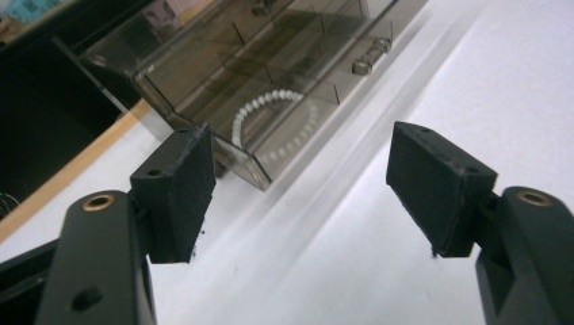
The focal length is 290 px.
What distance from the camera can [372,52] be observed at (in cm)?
20.1

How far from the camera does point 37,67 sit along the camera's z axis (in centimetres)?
121.9

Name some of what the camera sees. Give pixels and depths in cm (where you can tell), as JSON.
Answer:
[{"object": "small handle", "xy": [371, 58], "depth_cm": 19.9}, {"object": "white bead string", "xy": [267, 111]}]

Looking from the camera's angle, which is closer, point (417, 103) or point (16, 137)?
point (417, 103)

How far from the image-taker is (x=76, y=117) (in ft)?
4.500

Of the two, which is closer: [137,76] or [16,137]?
[137,76]

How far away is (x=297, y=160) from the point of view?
225 millimetres

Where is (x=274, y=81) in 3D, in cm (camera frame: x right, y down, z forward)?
(-1.1, -7.0, 25.3)

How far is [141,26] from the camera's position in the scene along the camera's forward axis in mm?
275

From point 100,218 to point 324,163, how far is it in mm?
163

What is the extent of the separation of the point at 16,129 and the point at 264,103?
151.1 cm

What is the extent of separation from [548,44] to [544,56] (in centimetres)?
1.5

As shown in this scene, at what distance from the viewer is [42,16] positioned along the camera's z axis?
0.892 m

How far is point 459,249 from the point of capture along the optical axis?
0.267ft

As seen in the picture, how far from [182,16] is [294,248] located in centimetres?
25.7

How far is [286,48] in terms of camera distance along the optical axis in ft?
0.819

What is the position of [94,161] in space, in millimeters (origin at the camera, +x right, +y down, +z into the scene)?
(-215, -1, 325)

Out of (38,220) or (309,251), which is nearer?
(309,251)
